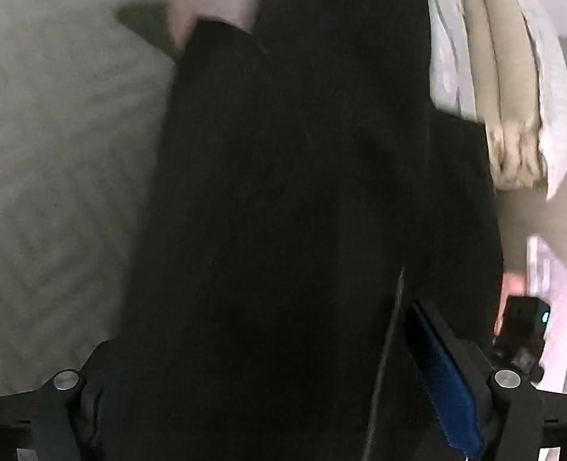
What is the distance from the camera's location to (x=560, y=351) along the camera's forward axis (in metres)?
0.761

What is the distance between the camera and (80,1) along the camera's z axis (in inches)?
3.67

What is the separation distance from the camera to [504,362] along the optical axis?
42.1 cm

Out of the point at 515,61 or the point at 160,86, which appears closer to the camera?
the point at 160,86

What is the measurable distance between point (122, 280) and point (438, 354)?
0.341 feet

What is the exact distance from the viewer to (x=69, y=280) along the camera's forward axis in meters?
0.103

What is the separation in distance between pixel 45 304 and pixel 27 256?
1.6cm

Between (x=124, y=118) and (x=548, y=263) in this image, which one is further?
(x=548, y=263)

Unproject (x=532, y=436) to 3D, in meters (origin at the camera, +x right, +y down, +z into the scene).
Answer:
(0.049, 0.043, 0.053)

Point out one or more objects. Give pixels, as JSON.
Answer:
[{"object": "black garment", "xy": [300, 184]}]

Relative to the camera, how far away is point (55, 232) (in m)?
0.099

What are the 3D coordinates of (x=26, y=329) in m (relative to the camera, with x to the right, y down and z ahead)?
(-0.079, 0.032, 0.090)

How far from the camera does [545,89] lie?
811mm

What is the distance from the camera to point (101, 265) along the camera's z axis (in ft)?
0.371

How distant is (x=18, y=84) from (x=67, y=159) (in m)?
0.029

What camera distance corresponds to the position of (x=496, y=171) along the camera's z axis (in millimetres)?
1126

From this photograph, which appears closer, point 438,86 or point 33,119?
point 33,119

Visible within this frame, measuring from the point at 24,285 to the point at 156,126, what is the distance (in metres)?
0.073
